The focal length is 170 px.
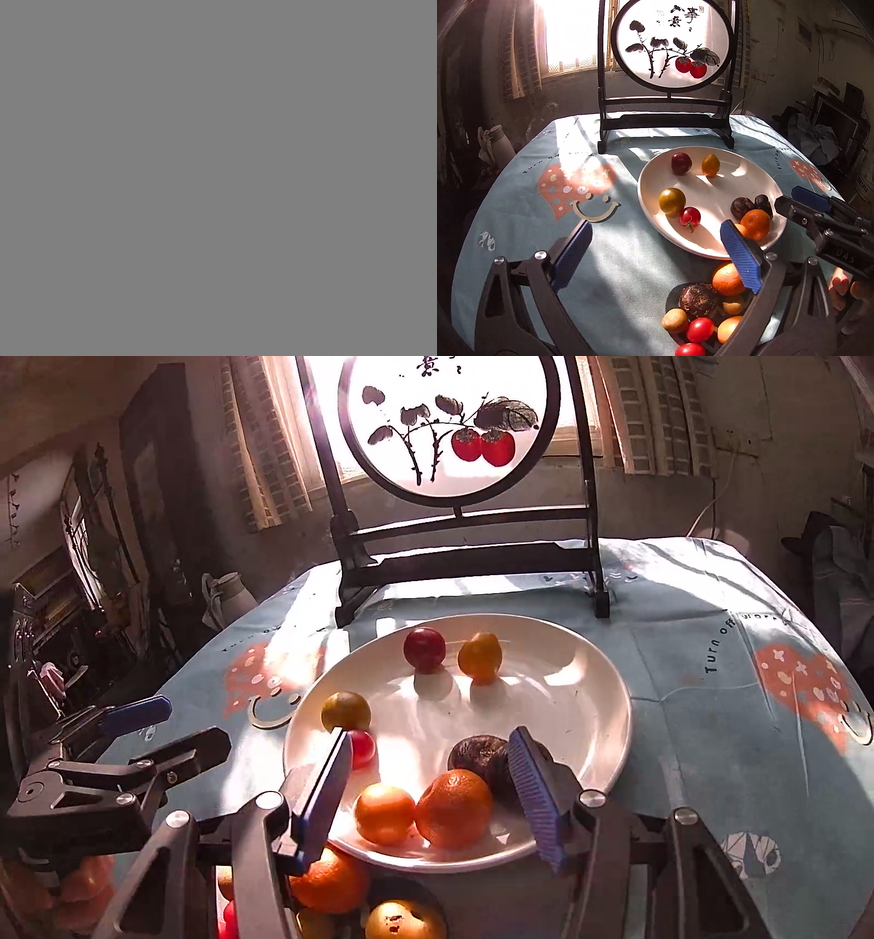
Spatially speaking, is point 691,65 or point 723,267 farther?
point 691,65

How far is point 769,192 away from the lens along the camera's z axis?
26.7 cm

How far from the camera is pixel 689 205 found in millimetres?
259

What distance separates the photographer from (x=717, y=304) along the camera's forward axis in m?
0.136

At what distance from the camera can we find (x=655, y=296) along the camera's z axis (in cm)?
15.3

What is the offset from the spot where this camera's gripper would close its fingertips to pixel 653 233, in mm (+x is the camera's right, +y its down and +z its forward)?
(-2, 47, 90)

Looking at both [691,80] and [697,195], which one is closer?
[697,195]

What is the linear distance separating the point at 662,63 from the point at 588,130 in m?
0.292

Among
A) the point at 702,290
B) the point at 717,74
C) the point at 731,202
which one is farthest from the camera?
the point at 717,74

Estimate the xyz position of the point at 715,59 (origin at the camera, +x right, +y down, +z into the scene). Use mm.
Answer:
(149, -283, 326)

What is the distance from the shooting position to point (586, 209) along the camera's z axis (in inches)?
9.61

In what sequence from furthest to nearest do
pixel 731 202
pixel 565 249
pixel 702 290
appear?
pixel 731 202 > pixel 702 290 > pixel 565 249

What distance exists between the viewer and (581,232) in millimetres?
94

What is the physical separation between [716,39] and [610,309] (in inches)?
21.20

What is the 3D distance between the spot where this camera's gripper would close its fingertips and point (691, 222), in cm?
9.1

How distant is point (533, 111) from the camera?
34.15 inches

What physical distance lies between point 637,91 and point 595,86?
0.865 feet

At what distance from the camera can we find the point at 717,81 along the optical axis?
75.4 cm

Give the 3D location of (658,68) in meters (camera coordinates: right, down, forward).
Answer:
(0.007, -0.262, 0.359)

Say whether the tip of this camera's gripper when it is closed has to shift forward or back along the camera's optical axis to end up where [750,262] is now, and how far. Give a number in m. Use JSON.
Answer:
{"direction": "back", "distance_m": 0.062}

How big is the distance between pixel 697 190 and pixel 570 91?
3.233 feet

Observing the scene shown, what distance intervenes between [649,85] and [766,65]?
1.135m

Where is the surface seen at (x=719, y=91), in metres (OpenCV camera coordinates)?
(0.422, -0.545, 0.953)

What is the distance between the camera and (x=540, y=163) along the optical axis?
31.6 cm

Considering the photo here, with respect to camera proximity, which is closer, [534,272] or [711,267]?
[534,272]

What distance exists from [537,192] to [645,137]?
296mm

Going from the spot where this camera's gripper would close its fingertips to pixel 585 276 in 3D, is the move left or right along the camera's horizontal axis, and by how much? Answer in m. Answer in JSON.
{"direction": "left", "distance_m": 0.084}
